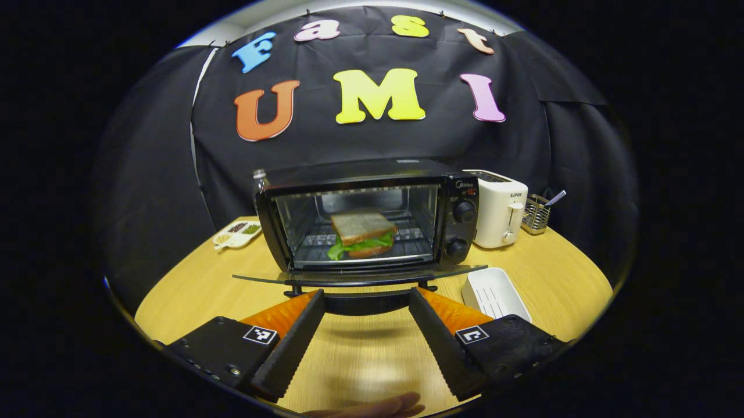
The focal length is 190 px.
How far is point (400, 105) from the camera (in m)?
0.620
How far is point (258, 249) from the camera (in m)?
0.426
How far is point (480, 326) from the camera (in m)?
0.066
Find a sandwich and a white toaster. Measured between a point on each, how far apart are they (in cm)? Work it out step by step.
Sandwich: at (365, 231), depth: about 31.6 cm
White toaster: at (502, 201), depth: about 29.7 cm
Gap in the image plane: about 27.5 cm
Depth gap = 31.6 - 29.7 = 1.9 cm
Straight-line distance = sqrt(gap in the image plane^2 + depth gap^2) = sqrt(27.5^2 + 1.9^2) = 27.6 cm
